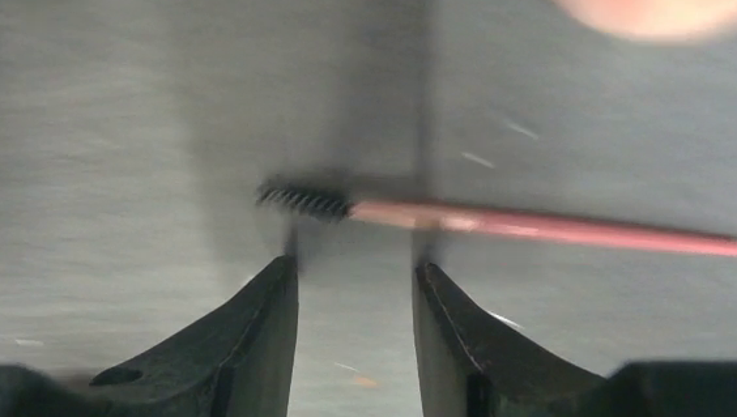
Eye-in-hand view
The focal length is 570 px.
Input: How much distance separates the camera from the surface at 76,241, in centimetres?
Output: About 15.0 centimetres
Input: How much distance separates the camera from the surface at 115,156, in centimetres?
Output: About 13.4 centimetres
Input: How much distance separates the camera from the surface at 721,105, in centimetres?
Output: About 11.9 centimetres
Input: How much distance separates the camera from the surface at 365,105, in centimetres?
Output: About 12.4 centimetres
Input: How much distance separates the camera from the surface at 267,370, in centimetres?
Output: About 10.2 centimetres
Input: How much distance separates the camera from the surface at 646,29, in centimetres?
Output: About 10.7 centimetres
